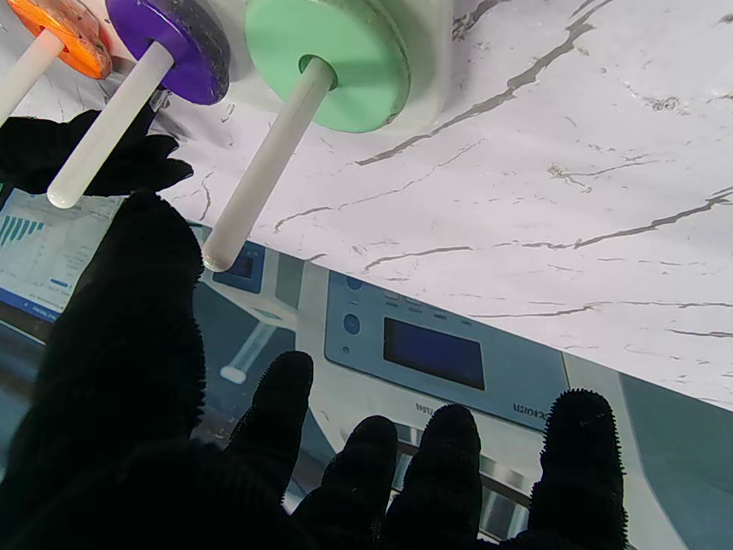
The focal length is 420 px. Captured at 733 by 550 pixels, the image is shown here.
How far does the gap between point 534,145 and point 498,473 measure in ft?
1.362

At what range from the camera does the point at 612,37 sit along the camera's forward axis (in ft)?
0.399

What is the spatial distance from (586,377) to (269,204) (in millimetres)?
419

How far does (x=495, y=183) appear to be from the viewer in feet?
0.638

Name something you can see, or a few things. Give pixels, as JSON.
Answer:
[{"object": "green ring", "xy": [347, 63]}]

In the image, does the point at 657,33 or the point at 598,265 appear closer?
the point at 657,33

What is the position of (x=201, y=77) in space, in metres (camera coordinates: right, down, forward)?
(-0.069, -0.083, 0.171)

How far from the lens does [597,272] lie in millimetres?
223

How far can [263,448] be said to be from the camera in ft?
0.383

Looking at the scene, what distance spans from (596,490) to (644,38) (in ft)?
0.385

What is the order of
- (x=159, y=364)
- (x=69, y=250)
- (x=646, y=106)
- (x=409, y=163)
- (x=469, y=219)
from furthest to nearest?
(x=69, y=250)
(x=469, y=219)
(x=409, y=163)
(x=646, y=106)
(x=159, y=364)

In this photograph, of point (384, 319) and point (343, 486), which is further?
point (384, 319)

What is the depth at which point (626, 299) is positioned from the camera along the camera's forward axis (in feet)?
0.767

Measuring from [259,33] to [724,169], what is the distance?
15.5 centimetres

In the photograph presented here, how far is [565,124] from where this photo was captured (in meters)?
0.152

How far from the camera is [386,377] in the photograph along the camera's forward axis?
1.771ft

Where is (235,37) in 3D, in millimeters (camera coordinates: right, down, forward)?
(-52, -93, 162)

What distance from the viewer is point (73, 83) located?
28.0 centimetres
